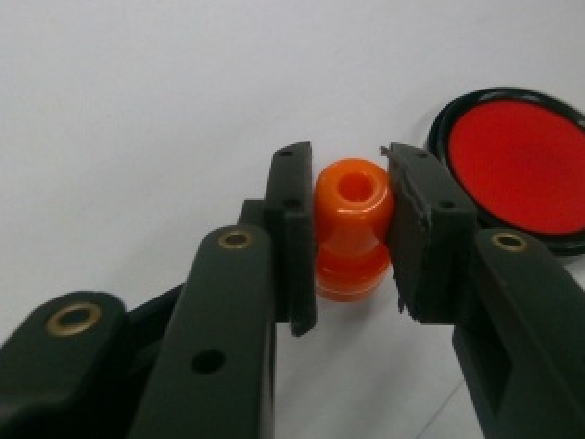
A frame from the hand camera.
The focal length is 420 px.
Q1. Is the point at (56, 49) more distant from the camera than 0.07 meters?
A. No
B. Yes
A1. B. Yes

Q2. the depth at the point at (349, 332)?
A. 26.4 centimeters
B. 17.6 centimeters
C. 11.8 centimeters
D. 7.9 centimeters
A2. C. 11.8 centimeters

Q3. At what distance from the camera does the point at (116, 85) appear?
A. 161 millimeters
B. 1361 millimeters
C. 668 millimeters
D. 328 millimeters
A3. A. 161 millimeters

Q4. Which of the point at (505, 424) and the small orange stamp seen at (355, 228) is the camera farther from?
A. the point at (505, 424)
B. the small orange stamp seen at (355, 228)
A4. B. the small orange stamp seen at (355, 228)

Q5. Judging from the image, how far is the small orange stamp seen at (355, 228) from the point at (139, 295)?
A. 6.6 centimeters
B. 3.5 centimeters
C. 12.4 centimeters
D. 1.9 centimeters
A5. A. 6.6 centimeters

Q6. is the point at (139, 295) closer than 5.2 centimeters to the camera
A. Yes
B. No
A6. B. No

